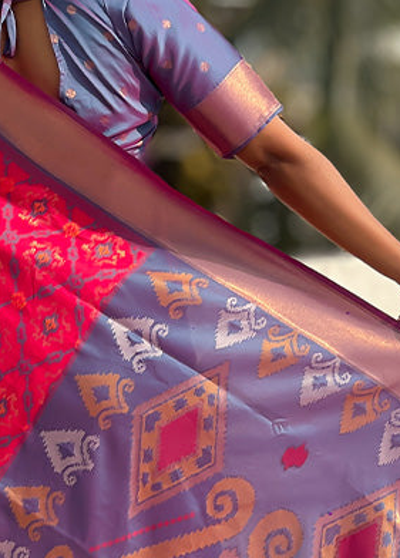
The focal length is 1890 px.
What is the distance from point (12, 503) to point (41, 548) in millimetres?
81

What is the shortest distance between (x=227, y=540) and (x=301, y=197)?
523mm

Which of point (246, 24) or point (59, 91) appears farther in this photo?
point (246, 24)

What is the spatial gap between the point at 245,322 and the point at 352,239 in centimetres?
21

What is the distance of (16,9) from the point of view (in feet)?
9.55

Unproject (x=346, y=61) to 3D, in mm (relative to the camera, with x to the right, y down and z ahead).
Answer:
(1028, -1518, 13527)

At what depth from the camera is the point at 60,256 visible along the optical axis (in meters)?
2.82

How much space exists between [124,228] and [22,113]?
23 centimetres

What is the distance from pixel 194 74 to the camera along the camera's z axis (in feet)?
9.19

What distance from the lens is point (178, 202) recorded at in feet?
9.34

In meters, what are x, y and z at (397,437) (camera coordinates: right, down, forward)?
(0.30, 0.24, 2.85)

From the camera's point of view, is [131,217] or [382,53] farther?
[382,53]

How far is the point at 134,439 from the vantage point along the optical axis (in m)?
2.77

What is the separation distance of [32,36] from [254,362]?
1.96 feet

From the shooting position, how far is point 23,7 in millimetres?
2900

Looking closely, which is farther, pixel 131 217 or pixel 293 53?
pixel 293 53

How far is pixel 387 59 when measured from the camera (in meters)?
14.4

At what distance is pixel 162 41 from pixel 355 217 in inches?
15.3

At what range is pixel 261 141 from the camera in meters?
2.83

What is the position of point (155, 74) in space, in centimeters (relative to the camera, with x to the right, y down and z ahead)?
(-7, -30, 282)

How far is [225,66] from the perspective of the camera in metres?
2.81
